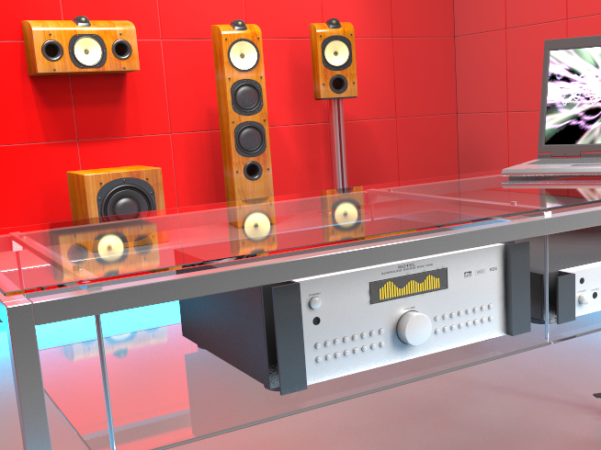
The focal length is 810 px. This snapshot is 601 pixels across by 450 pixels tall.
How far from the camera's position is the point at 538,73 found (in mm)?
4758

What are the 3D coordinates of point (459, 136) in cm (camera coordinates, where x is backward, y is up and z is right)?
(-548, 60, 107)

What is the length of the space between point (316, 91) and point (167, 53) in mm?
826

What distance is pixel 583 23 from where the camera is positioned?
174 inches

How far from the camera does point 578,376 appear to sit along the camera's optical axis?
2.42m

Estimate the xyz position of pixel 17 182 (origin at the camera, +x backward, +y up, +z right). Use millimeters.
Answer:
(-4213, 211, -1414)

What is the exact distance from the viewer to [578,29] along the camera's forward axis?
14.6 feet

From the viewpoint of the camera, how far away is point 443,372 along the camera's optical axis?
3.71ft

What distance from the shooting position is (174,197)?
4.60 metres

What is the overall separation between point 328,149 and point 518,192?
3.67 meters

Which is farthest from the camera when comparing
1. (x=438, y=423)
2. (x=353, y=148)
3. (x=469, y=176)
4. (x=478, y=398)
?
(x=353, y=148)

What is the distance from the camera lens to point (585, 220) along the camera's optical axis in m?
1.22

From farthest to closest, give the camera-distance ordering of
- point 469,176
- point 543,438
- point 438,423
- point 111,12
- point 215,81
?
point 215,81, point 111,12, point 438,423, point 543,438, point 469,176

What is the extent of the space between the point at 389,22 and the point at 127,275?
4.52 m

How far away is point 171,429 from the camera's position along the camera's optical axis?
0.99 metres

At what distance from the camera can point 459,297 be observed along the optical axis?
1.17 m

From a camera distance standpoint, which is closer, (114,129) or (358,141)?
(114,129)

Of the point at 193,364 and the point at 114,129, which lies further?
the point at 114,129

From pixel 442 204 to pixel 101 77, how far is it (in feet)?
11.1

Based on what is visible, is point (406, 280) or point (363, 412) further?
point (363, 412)

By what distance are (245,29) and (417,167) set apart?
1704 mm

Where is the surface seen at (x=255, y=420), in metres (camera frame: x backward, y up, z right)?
(-1.00, -0.24, -0.05)

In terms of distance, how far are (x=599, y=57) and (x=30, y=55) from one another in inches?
120
